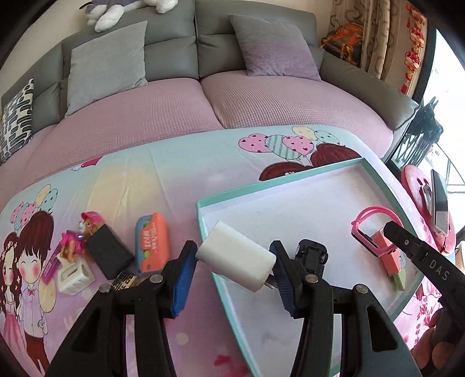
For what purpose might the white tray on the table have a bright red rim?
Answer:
The rim of the white tray is green, not bright red.
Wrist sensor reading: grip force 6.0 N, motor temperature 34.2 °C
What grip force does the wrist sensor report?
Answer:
The wrist sensor reports a grip force of 6.0 N.
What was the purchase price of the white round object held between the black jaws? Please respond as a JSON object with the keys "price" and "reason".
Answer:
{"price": null, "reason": "The purchase price cannot be determined from the photo."}
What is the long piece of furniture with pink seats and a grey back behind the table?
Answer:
A sofa
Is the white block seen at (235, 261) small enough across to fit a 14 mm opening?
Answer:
no
